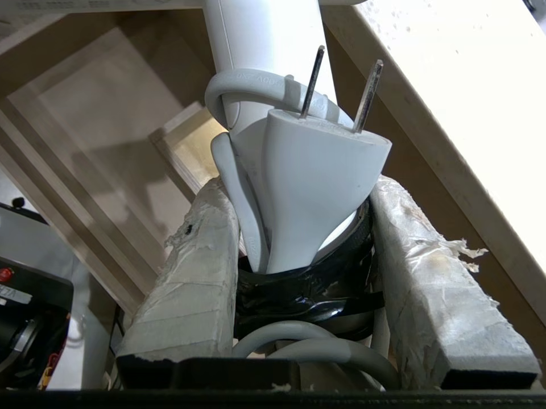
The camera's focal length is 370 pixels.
Query: How much distance separates the camera from the point at [176, 66]? A rough figure will do.
Result: 696 mm.
Query: i need the depth for the point at [75, 328]
A rough figure will do.
Result: 663 mm.
Query: How far back from the lens is the point at [127, 37]? A rough figure will do.
Result: 684 mm.
